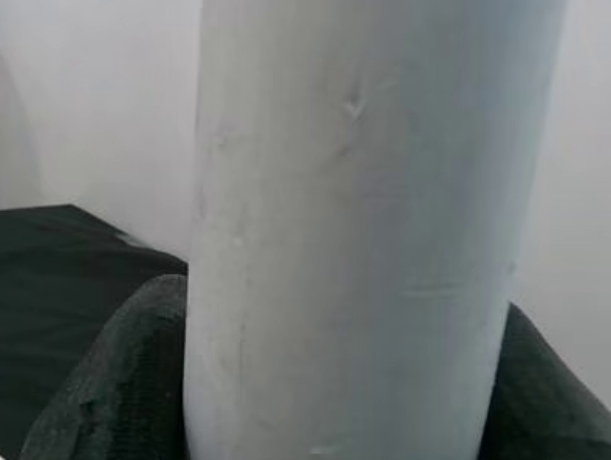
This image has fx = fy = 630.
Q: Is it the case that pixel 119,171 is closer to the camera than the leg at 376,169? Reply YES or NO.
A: NO
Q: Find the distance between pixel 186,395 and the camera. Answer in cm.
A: It's roughly 6.4 cm from the lens.
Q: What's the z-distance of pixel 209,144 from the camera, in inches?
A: 2.2 in or so.
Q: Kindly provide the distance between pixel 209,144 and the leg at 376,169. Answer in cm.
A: That's roughly 1.5 cm.
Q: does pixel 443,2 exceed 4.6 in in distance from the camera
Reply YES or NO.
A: NO
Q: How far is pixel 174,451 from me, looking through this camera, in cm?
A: I'd say 6.3 cm.
